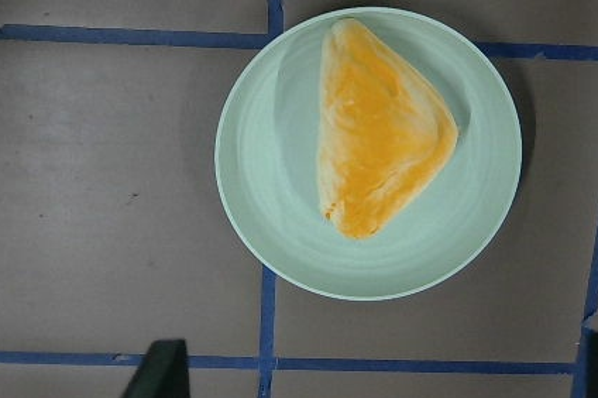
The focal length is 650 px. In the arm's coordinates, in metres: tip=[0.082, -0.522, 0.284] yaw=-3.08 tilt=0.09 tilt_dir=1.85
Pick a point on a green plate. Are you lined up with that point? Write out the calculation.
Green plate: pixel (267, 134)
Where the gripper would land: (347, 139)
Offset right in the image ≈ -0.052 m
Offset up in the image ≈ -0.005 m
Image right, in the arm's axes = (cos(yaw), sin(yaw)) = (cos(-3.08), sin(-3.08)) = (-0.998, -0.062)
Image up, in the arm's axes = (-sin(yaw), cos(yaw)) = (0.062, -0.998)
Move = offset right × image right + offset up × image up = -0.052 × (-0.998, -0.062) + (-0.005) × (0.062, -0.998) = (0.052, 0.008) m
Goal = tip + move = (0.082, -0.522) + (0.052, 0.008) = (0.134, -0.514) m
Distance to move = √(0.052² + 0.008²) = 0.053 m
Lined up (within 0.02 m)? 0.053 ≥ 0.02, so no
